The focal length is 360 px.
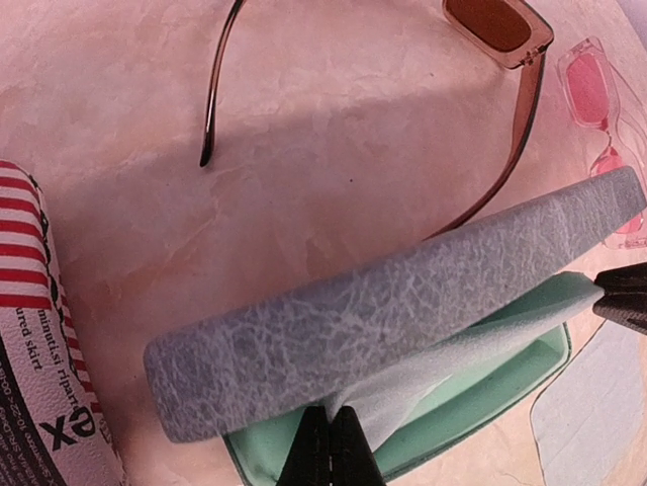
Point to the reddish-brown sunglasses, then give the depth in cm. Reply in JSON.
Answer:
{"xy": [501, 25], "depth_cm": 16.0}

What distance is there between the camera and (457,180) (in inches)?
6.43

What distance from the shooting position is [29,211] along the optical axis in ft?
0.297

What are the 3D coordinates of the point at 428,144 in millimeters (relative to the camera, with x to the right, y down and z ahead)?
(49, -47, 161)

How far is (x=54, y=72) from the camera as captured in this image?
117 mm

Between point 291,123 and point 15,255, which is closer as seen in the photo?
point 15,255

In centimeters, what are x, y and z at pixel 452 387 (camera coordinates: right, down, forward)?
(5.6, 6.3, 14.2)

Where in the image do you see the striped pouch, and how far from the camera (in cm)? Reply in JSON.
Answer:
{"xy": [40, 354], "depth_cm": 8.0}

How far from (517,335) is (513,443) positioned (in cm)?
10.0

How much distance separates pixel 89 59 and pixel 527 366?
25.1 cm

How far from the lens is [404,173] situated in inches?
6.13

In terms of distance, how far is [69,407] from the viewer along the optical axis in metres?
0.082

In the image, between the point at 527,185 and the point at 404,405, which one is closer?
the point at 404,405

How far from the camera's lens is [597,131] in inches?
7.10

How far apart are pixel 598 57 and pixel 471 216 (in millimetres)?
158

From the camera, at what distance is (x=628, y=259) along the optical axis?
0.670 feet

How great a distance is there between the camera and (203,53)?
137mm

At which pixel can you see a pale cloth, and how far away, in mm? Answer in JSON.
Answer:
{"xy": [455, 354], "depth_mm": 105}

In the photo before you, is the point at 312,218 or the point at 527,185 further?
the point at 527,185

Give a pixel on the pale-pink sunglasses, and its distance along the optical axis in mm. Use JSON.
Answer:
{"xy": [596, 90], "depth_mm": 173}

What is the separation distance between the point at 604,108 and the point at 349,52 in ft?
0.558
